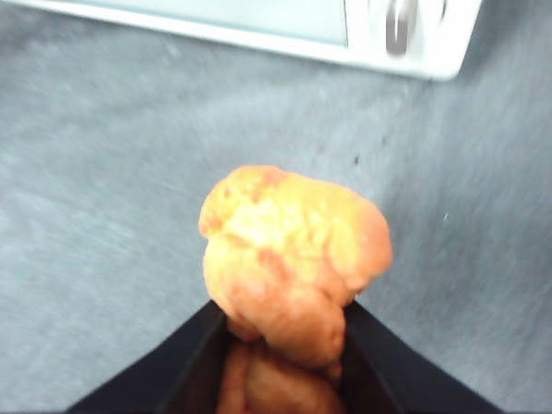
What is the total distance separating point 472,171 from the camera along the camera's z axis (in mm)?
251

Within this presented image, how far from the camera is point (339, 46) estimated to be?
251mm

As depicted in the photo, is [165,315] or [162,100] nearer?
[165,315]

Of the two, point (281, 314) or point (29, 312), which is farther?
point (29, 312)

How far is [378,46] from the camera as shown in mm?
234

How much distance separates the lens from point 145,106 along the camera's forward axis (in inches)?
12.33

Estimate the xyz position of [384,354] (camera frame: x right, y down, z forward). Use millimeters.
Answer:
(22, 29, 84)

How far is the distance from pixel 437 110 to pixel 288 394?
0.751 ft

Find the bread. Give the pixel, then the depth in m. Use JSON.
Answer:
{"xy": [291, 261], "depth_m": 0.094}

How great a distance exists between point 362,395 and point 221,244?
0.147ft

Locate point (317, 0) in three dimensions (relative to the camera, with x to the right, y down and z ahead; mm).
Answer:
(22, -110, 222)

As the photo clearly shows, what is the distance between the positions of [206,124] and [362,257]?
226mm

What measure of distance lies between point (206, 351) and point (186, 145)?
0.735 feet

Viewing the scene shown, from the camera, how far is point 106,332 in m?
0.264

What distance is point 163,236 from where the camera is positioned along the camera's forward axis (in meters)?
0.277

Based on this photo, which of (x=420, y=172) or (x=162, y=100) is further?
(x=162, y=100)

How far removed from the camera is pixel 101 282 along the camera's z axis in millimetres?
276

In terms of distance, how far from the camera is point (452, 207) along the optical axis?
0.247m
